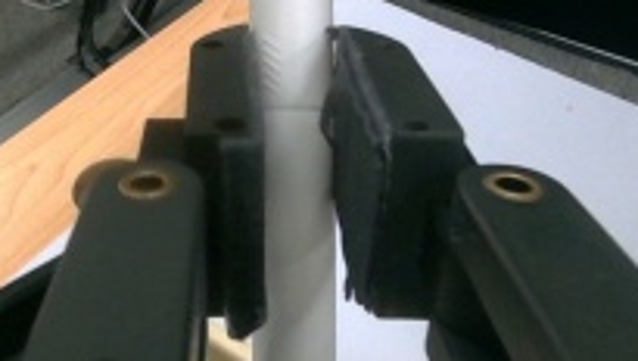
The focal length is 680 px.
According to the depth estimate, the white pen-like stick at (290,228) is 10.1 cm from the camera.
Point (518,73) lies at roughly 47.7 cm from the camera.
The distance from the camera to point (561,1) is 131.7 cm.
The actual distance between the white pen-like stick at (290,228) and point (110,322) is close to 4.5 cm.
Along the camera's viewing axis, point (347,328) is 33.7 cm out.
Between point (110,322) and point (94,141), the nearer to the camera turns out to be point (110,322).
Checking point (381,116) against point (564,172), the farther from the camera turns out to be point (564,172).
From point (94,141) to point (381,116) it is 37.5 cm.
